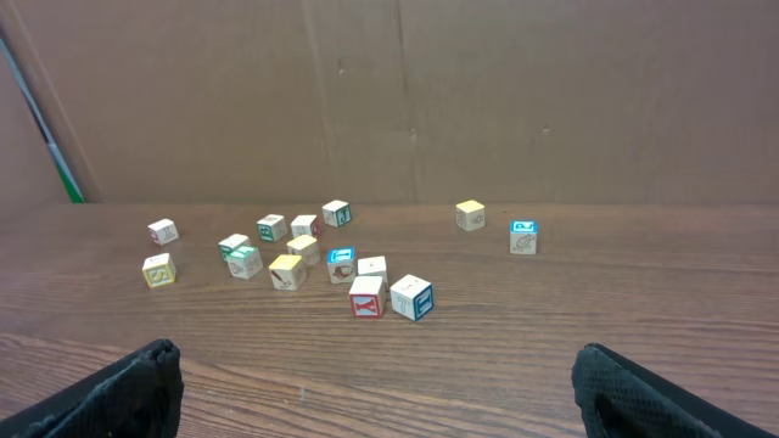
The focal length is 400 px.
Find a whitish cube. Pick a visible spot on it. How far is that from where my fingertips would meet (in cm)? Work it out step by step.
Where the fingertips would meet: pixel (385, 362), depth: about 9.5 cm
Whitish cube: pixel (158, 265), depth: about 50.3 cm
Forward = object depth - fingertip depth = 50.3 - 9.5 = 40.8 cm
Right of the fingertips: about -29.1 cm
Down from the fingertips: about 2.7 cm
Straight-line distance = sqrt(forward^2 + right^2 + down^2) = sqrt(40.8^2 + (-29.1)^2 + 2.7^2) = 50.2 cm
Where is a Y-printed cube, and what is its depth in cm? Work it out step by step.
Pixel: (412, 290)
Opposite edges: (391, 286), (433, 307)
Apparent size = sqrt((433 - 391)^2 + (307 - 286)^2) = 47 px
True size: about 4.7 cm
Depth = focal length * true size / apparent size = 400 * 4.7 / 47 = 40.0 cm
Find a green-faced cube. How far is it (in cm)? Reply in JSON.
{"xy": [336, 211], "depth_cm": 59.7}
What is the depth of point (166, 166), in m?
0.822
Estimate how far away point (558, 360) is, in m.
0.320
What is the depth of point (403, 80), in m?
0.577
